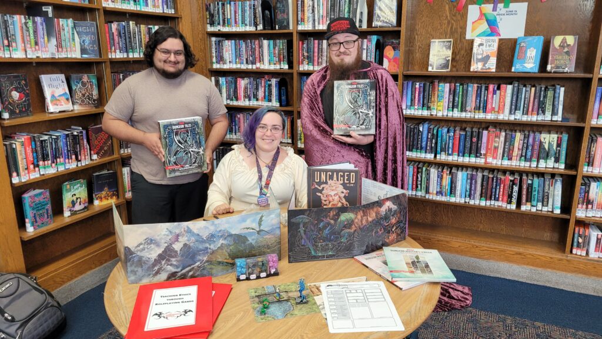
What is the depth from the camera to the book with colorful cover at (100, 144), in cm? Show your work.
Opposite edges: (97, 125), (102, 158)
Physical size across the view ≈ 25.3 cm
Size in pixels = √((102 - 97)² + (158 - 125)²) = 33 px
Focal length ≈ 430 px
Depth = focal length · physical size / size in pixels = 430 · 25.3 / 33 = 329.7 cm
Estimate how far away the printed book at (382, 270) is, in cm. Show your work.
Opposite edges: (354, 257), (424, 282)
Physical size across the view ≈ 30.2 cm
Size in pixels = √((424 - 354)² + (282 - 257)²) = 74 px
Depth = focal length · physical size / size in pixels = 430 · 30.2 / 74 = 175.5 cm
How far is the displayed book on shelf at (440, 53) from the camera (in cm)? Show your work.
Opposite edges: (440, 39), (440, 71)
Physical size across the view ≈ 25.2 cm
Size in pixels = 71 - 39 = 32 px
Depth = focal length · physical size / size in pixels = 430 · 25.2 / 32 = 338.6 cm
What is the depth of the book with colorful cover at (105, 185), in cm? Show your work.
Opposite edges: (105, 170), (105, 202)
Physical size across the view ≈ 25.4 cm
Size in pixels = 202 - 170 = 32 px
Depth = focal length · physical size / size in pixels = 430 · 25.4 / 32 = 341.3 cm
